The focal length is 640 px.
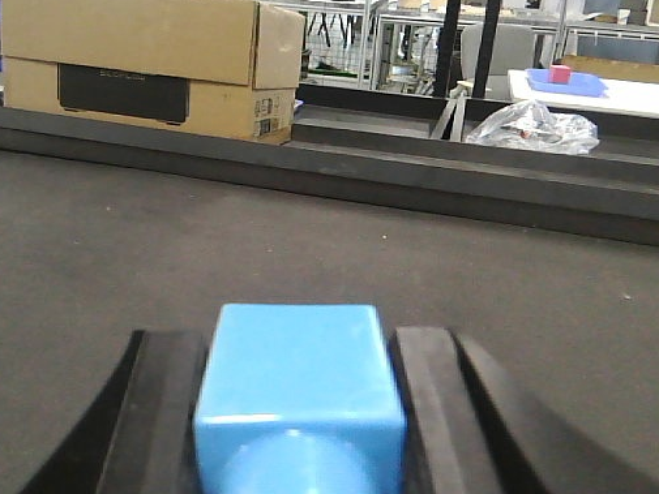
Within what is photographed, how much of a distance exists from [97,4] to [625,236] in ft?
2.81

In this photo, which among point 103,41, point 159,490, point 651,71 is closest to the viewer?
point 159,490

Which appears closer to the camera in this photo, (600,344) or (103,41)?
(600,344)

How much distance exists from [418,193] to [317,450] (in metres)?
0.89

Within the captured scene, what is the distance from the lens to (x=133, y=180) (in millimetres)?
1009

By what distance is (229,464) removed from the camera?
0.286 ft

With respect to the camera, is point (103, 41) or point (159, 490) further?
point (103, 41)

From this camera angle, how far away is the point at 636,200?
89.2cm

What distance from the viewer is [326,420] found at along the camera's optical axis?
3.47 inches

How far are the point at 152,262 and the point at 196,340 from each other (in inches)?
27.49

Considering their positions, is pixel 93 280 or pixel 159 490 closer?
pixel 159 490

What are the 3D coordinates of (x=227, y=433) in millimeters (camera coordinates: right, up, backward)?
(-13, -25, -87)

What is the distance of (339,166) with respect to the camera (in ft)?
3.17

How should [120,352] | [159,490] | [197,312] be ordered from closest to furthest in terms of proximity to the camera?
[159,490]
[120,352]
[197,312]

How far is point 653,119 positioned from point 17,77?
1431 mm

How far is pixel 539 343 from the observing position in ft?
2.25

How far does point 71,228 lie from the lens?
0.84 metres

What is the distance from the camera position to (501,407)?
8.7cm

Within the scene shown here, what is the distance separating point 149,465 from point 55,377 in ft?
1.80

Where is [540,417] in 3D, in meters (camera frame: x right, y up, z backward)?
(0.027, -0.022, -0.086)

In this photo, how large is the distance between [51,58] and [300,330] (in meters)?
1.07

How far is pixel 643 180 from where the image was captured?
106.3cm

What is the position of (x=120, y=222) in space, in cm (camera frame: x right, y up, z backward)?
(-28.5, 3.4, -86.6)
